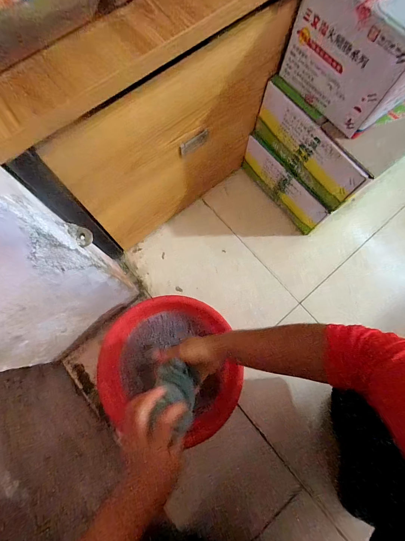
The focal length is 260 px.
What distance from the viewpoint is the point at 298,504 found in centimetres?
58.7

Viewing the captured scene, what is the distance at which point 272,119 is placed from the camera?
0.584 meters

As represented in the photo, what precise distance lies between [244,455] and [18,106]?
77.6 cm

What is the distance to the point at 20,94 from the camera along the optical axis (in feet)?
1.029

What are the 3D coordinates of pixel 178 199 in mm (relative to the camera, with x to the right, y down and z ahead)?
(-68, -196, 710)

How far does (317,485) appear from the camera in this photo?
59.2 centimetres

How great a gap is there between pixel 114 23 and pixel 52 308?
0.425 m

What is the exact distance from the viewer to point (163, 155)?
0.514 metres

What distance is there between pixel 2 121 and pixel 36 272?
0.601 feet

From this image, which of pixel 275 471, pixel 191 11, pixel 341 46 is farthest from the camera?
pixel 275 471

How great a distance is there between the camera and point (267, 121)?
602 millimetres

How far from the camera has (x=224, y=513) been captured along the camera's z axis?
57.0 centimetres

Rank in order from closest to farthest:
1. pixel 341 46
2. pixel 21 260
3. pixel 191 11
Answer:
pixel 21 260, pixel 191 11, pixel 341 46

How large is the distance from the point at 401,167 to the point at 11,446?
145.1 centimetres

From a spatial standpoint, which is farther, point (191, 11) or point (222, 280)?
point (222, 280)

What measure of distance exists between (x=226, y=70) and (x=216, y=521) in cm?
90.6

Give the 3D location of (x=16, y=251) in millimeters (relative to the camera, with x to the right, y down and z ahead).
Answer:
(-199, -20, 275)

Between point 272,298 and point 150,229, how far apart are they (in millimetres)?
393

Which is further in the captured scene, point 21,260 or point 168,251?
point 168,251

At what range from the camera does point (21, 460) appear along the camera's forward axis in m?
0.718

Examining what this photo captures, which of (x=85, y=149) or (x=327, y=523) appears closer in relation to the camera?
(x=85, y=149)

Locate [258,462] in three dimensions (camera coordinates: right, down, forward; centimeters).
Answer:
(13.3, 45.7, 61.1)

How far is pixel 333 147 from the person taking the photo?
0.501m
